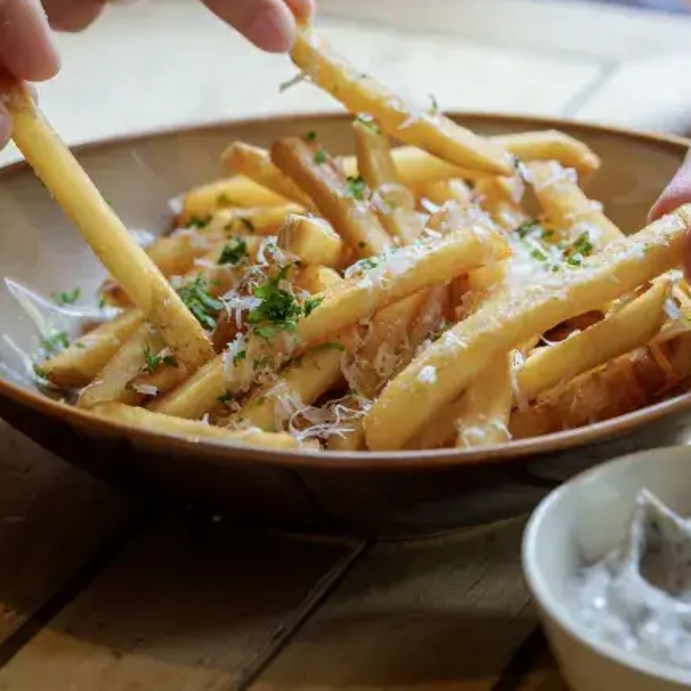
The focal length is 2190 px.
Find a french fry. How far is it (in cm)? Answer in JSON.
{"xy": [353, 305], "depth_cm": 51.8}
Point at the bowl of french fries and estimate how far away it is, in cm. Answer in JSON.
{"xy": [348, 302], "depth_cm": 51.8}
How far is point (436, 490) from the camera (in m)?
0.476
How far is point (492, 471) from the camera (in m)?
0.473
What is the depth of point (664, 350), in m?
0.517
